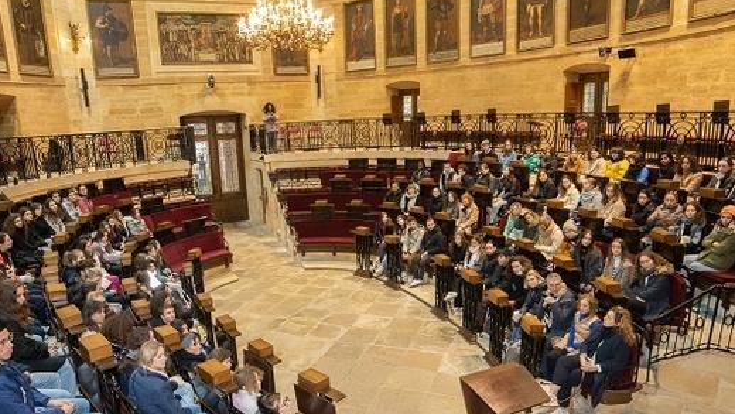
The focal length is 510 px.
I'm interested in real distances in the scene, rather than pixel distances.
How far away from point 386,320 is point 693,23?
28.3 feet

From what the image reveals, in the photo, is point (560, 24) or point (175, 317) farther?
point (560, 24)

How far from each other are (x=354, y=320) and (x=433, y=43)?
11.0 m

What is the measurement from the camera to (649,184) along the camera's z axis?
8.55m

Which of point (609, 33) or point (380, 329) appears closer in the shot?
point (380, 329)

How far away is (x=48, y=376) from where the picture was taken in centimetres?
396

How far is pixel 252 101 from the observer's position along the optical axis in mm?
17593

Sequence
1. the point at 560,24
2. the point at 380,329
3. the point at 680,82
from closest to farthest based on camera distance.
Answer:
the point at 380,329 → the point at 680,82 → the point at 560,24

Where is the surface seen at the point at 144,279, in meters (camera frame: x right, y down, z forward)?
(-3.13, 1.03, 7.08)

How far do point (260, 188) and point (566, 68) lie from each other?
9.28 meters

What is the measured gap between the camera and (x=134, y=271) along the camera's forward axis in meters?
7.70

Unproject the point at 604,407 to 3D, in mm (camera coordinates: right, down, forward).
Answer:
(2617, 2230, 5498)

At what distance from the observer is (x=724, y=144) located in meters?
8.85

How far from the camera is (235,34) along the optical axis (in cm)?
1736

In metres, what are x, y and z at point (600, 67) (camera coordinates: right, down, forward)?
(5.81, -3.44, 13.09)

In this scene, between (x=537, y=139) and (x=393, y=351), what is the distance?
316 inches

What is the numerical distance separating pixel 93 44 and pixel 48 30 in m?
1.20

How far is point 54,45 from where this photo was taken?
15158 millimetres

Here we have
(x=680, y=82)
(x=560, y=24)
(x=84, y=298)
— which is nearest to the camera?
(x=84, y=298)

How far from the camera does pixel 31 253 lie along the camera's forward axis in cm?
770

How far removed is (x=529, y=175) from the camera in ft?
34.5

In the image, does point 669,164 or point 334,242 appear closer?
point 669,164

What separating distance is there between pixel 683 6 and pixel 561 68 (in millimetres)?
3112
